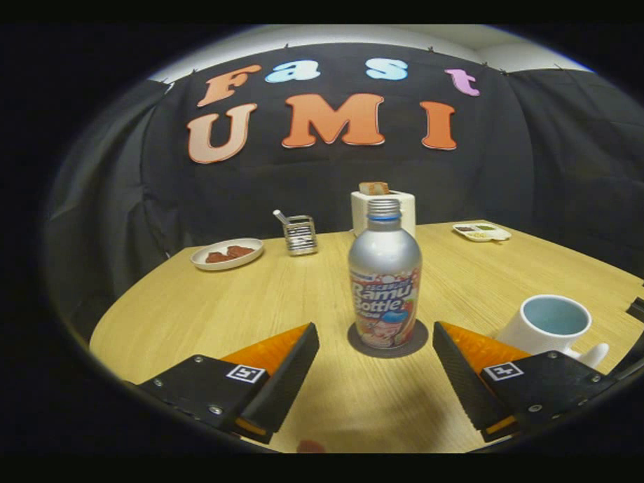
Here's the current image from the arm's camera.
Question: Does the shallow white dish seen at (482, 232) fall at a range of less than 1m from the camera? (yes/no)
Answer: yes

Question: Does the bottle seen at (384, 281) fall at a range of less than 0.39m from the camera? (yes/no)
Answer: yes

Question: Does the cup seen at (549, 325) fall at a range of less than 0.3m from the camera? (yes/no)
Answer: yes

Question: Does the point at (383, 402) fall at a range of less than 0.08m from the camera? (yes/no)
Answer: no

Question: Does the white toaster seen at (407, 209) fall at a range of less than 0.25m from the camera? (yes/no)
Answer: no

Question: Does the small white plate seen at (227, 254) fall at a range of less than 0.91m from the camera? (yes/no)
Answer: yes

Question: How far back from the lens is the point at (445, 150)? Use m. No need to be exact.
Answer: 0.60

Question: please estimate depth for the point at (277, 120)
Use m. No need to be exact.
Answer: 0.59

